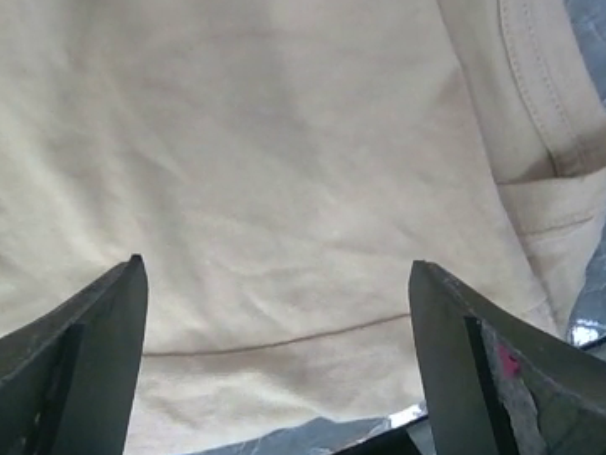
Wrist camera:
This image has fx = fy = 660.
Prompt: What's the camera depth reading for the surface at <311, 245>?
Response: 21.5 cm

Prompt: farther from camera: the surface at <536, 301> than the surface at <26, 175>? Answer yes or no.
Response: yes

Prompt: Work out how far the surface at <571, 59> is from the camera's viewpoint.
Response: 21.4 cm

